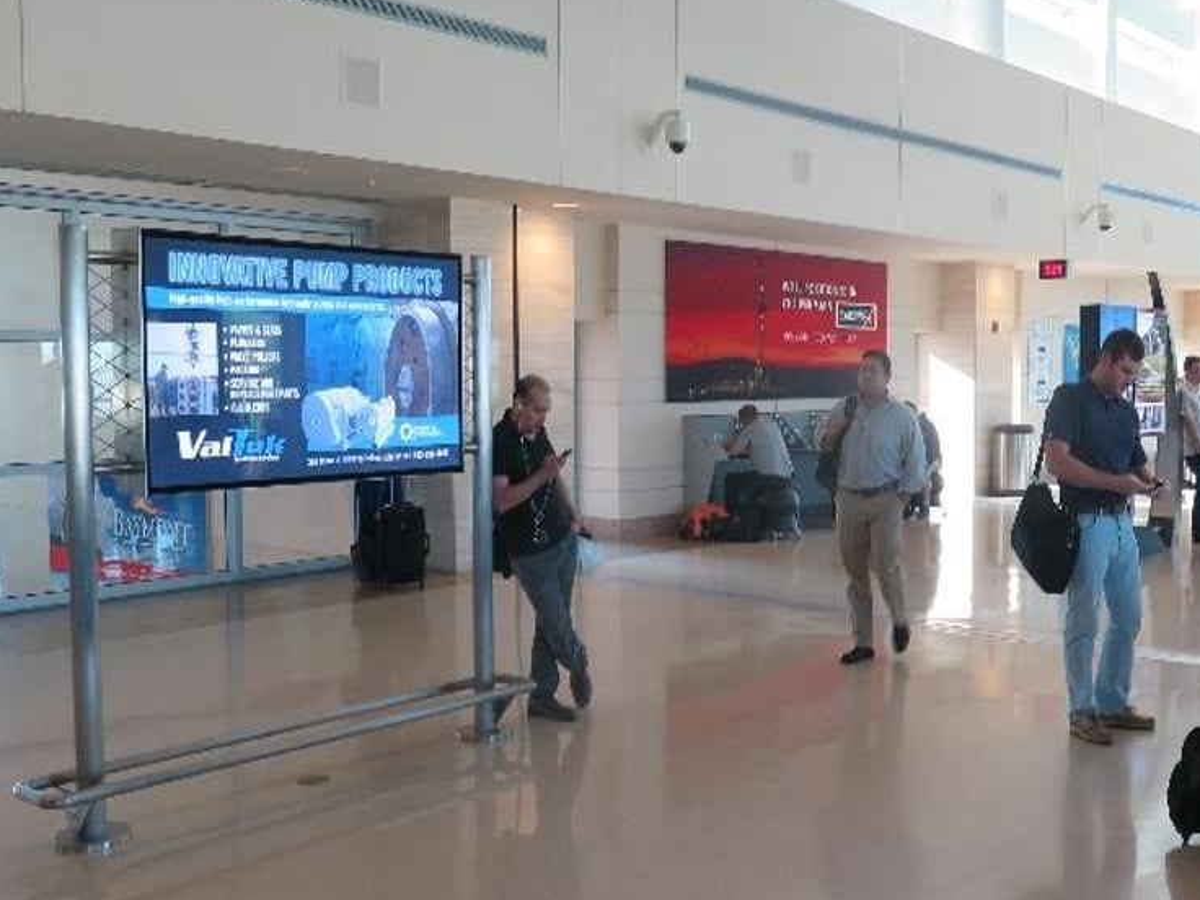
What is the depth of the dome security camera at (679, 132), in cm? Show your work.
Edge pixels: (677, 109), (677, 155)
Physical size ≈ 35.0 cm
Size in pixels = 155 − 109 = 46 px
Focal length ≈ 1490 px
Depth = focal length × physical size / size in pixels = 1490 × 35.0 / 46 = 1133.7 cm
